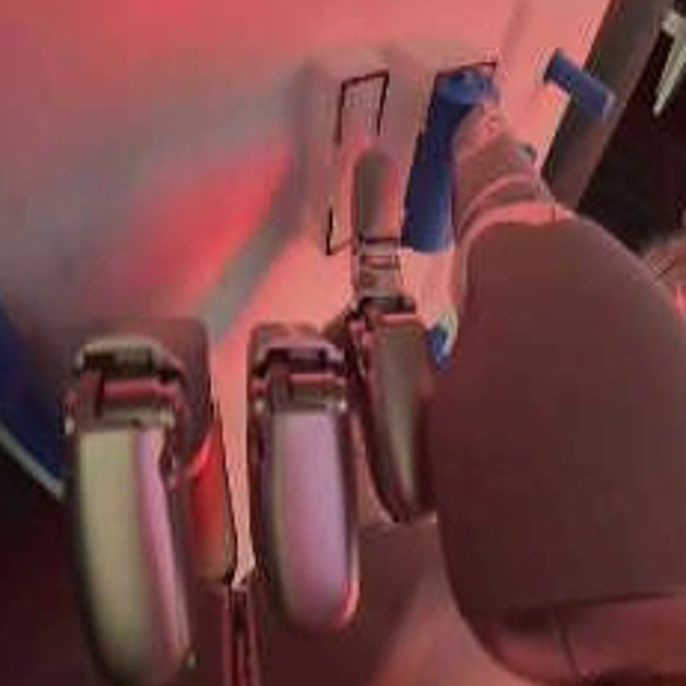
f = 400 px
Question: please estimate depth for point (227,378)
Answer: I'd estimate 16.1cm.

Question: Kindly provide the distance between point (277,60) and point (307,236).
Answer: Looks like 5.9cm.

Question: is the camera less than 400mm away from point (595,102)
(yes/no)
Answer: yes

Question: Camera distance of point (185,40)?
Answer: 7.8cm.

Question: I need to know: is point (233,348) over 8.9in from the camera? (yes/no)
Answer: no

